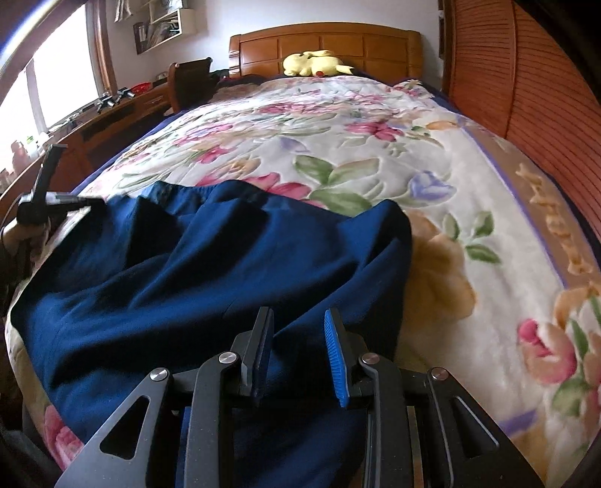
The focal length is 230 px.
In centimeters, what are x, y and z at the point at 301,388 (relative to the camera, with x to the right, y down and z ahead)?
(0.2, 6.7, 11.3)

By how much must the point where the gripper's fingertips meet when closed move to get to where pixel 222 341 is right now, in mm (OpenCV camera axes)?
(-47, 14, 9)

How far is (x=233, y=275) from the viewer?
0.177m

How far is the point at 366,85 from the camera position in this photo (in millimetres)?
777

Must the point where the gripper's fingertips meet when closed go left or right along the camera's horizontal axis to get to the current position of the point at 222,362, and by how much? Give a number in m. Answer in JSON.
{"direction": "left", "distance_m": 0.026}

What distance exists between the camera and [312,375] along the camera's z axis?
0.114 meters

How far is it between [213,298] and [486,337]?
212 millimetres

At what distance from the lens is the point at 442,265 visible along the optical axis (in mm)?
195

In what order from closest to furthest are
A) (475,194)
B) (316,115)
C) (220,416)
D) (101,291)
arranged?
(220,416) → (101,291) → (475,194) → (316,115)

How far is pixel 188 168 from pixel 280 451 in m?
0.425

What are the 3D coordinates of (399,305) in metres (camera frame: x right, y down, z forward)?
(0.069, 0.030, 0.149)

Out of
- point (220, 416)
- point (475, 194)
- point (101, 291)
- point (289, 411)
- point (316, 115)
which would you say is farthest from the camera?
point (316, 115)

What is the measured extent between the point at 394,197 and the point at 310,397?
0.241m

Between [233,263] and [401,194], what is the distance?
217 mm

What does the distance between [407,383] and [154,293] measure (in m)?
0.173

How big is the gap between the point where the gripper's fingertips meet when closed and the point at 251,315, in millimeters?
33

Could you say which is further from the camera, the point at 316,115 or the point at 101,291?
the point at 316,115

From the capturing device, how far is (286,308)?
0.149 meters

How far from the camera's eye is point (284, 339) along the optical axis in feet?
0.402

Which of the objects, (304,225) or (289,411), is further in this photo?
(304,225)

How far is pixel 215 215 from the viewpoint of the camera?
0.214m

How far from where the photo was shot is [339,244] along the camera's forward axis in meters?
0.189

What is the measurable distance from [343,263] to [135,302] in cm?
16.2

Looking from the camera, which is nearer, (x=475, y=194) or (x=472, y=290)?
(x=472, y=290)

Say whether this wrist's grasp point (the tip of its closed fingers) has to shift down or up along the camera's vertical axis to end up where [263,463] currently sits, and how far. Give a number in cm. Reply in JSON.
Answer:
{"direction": "down", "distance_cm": 7.2}

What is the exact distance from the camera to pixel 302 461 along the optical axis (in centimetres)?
9.1

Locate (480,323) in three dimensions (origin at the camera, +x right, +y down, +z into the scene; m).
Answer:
(0.151, 0.052, 0.149)
